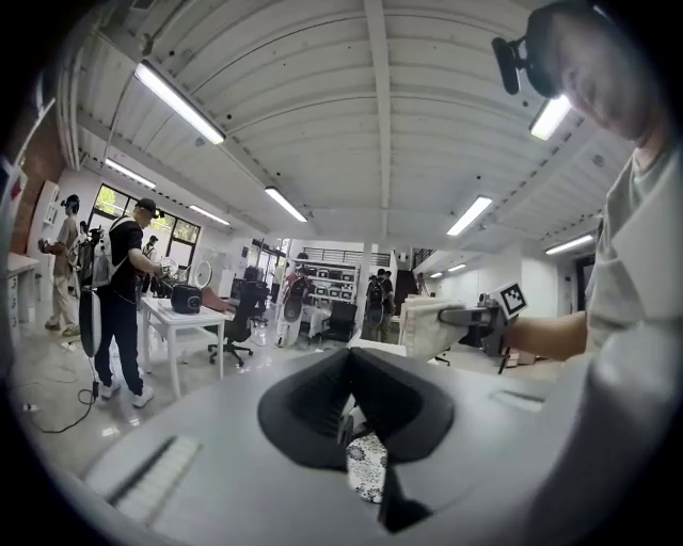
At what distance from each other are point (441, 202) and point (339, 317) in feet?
9.026

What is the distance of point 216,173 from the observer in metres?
2.156

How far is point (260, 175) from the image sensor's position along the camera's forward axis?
2.146 meters

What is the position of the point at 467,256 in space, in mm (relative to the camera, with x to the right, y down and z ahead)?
(4008, -490, 4482)

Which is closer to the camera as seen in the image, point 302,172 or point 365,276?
point 302,172

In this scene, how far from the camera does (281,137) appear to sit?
1.539 meters

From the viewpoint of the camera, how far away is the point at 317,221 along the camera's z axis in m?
3.996

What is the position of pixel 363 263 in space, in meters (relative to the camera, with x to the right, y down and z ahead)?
(0.484, -0.200, 4.218)

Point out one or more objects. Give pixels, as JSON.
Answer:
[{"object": "cushion", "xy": [370, 469]}]

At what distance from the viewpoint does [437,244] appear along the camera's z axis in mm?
3837

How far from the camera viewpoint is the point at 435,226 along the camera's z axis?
10.720ft

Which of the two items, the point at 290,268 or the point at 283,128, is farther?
the point at 290,268

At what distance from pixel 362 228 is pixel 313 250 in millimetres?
1872

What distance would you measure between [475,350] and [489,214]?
10.964 ft

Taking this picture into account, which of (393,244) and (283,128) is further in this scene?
(393,244)

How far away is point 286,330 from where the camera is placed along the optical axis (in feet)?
9.242

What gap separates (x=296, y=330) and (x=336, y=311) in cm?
85.9

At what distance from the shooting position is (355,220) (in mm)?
3667
